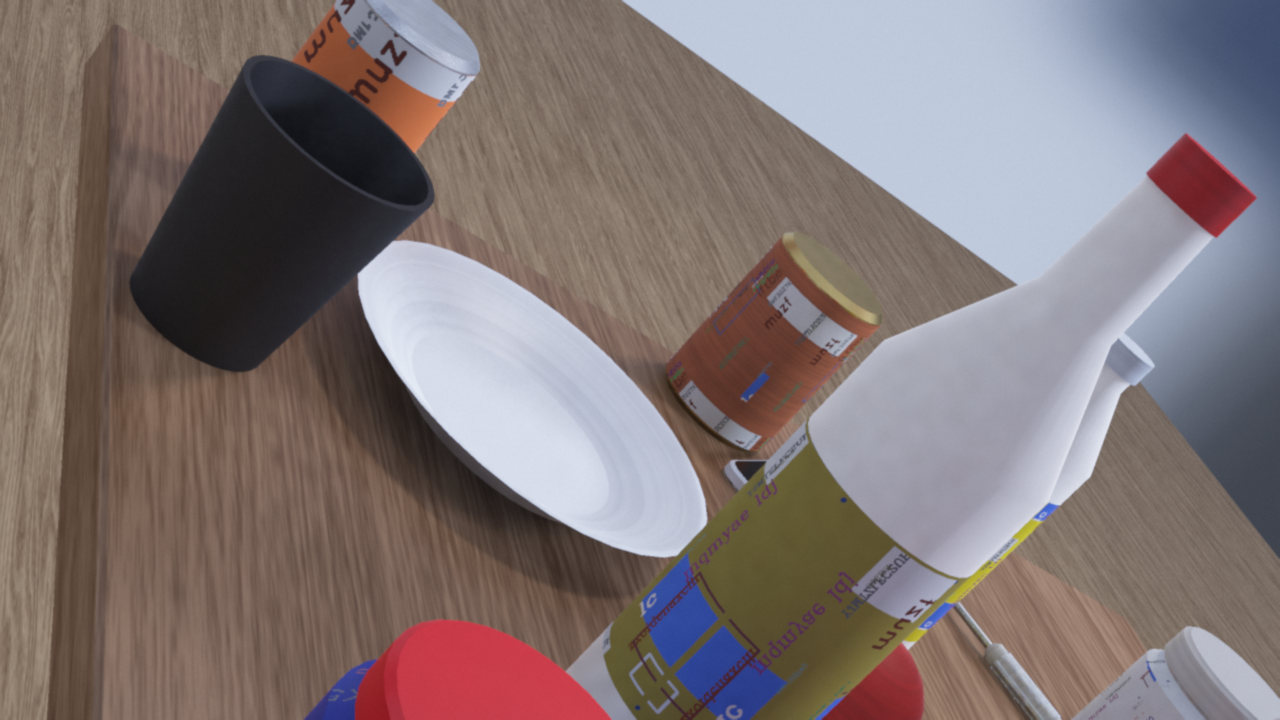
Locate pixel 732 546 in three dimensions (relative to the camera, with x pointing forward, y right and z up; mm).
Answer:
(582, 31, -63)

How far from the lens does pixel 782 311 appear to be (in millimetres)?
942

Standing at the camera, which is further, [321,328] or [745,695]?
[321,328]

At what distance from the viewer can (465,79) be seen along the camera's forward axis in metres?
0.74

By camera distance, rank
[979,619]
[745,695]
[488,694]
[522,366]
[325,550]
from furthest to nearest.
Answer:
[979,619] → [522,366] → [325,550] → [745,695] → [488,694]

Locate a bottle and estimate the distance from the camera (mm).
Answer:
(900, 479), 550 mm

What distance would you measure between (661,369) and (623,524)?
0.23 meters

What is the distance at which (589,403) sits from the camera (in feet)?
2.82

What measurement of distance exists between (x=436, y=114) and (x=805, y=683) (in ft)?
1.01

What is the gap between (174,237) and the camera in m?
0.64

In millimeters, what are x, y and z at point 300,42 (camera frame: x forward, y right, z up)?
(3155, -617, 577)

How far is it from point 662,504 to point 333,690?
42.6 centimetres

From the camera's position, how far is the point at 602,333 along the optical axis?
97.7cm

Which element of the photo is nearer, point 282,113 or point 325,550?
point 325,550

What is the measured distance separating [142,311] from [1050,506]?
451 mm

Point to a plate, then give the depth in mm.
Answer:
(530, 400), 829 mm

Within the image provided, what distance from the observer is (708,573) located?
23.06 inches

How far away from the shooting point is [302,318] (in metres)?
0.66

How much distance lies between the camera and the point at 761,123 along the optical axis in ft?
18.01
